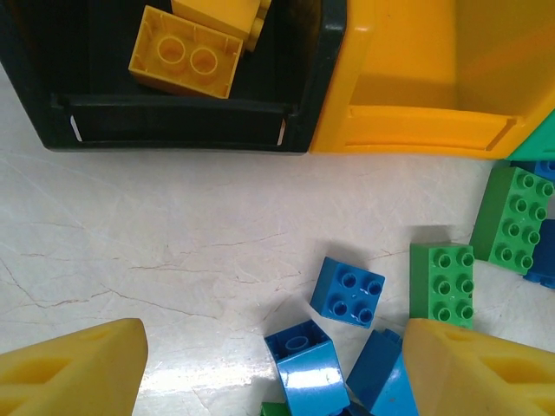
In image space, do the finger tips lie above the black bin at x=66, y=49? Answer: No
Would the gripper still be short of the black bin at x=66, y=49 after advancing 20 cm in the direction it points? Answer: No
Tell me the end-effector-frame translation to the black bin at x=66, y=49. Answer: Left: 9.0 cm, up: 7.0 cm, forward: 9.5 cm
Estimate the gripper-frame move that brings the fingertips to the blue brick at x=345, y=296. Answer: Right: 4.0 cm, down: 5.5 cm, forward: 8.2 cm
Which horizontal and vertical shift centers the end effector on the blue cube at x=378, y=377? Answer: Right: 5.9 cm, down: 9.6 cm
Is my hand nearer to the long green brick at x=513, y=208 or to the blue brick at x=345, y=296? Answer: The blue brick
